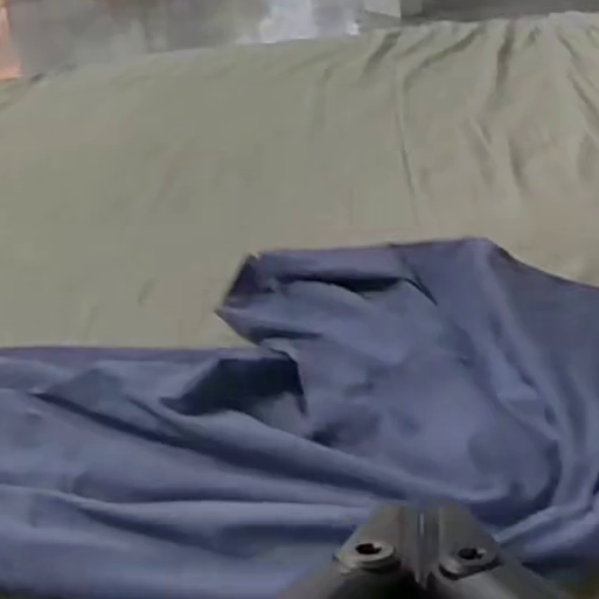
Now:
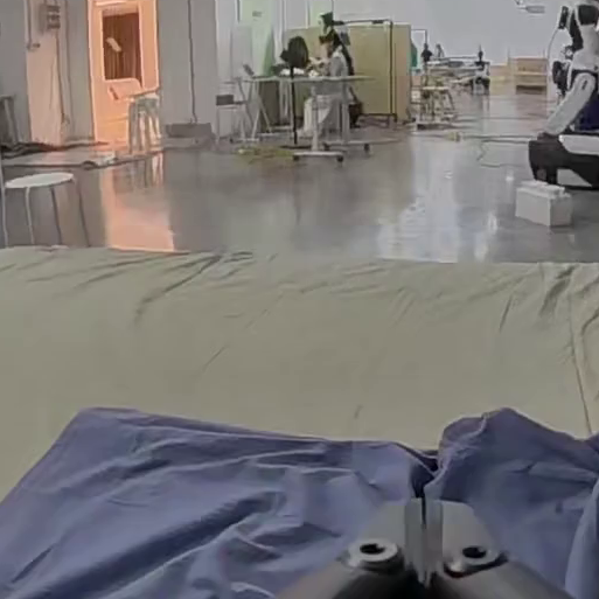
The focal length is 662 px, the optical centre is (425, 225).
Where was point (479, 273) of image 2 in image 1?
[306, 47]
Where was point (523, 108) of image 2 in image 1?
out of view
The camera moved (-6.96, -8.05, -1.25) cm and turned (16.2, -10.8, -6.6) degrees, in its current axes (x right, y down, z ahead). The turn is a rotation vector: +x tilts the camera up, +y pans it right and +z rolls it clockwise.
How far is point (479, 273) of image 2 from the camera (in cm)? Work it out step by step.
In image 1: (306, 47)
Lens distortion: too large to triangulate
Depth: about 118.1 cm
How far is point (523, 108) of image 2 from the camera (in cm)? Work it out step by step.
In image 1: out of view, so can't triangulate
Depth: about 710.9 cm
